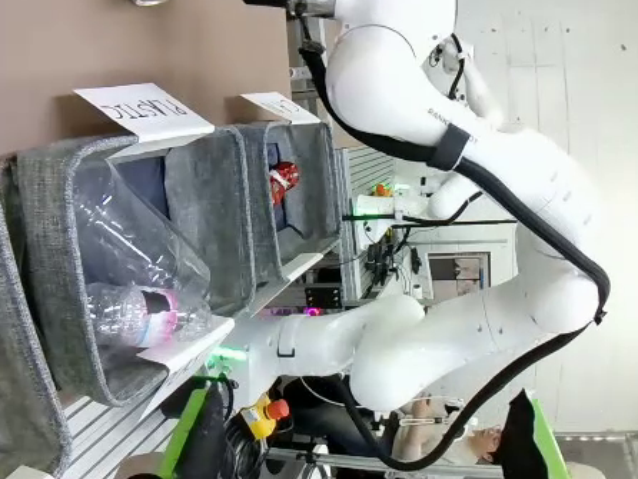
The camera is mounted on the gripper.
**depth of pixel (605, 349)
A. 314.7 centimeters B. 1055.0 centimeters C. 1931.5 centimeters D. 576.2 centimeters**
A

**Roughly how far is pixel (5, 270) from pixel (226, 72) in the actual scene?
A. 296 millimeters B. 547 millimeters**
B

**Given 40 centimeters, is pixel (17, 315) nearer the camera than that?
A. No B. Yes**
B

